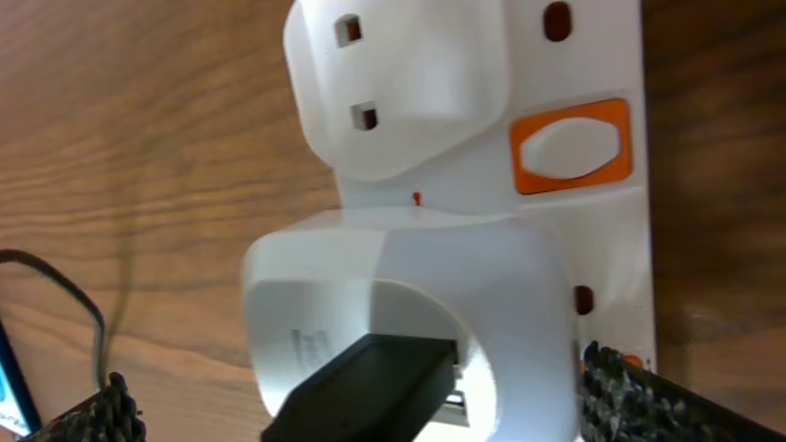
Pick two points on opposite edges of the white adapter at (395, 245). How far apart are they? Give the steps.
Actual span ~ 8.1 cm
Edges: (254, 245), (648, 245)
Span in pixels = 648 - 254 = 394 px
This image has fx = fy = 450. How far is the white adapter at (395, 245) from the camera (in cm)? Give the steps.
Depth = focal length * actual span / span in pixels = 450 * 8.1 / 394 = 9.3 cm
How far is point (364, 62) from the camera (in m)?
0.094
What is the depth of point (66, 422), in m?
0.076
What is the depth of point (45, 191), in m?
0.228
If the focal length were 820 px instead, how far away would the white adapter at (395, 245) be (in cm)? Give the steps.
Depth = focal length * actual span / span in pixels = 820 * 8.1 / 394 = 16.9 cm
